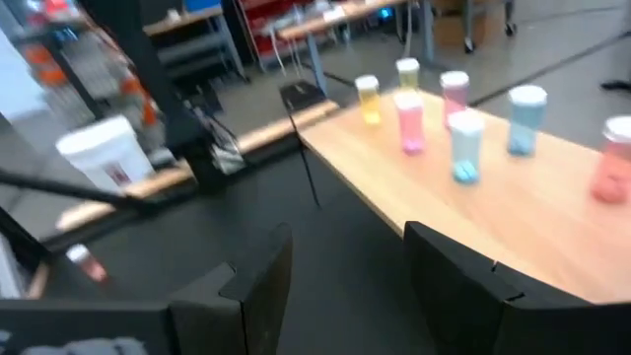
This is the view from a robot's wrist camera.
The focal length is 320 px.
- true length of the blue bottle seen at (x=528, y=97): 67 millimetres
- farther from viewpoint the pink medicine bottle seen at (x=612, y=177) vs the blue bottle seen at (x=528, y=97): The blue bottle
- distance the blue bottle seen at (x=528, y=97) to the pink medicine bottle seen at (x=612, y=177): 91 millimetres
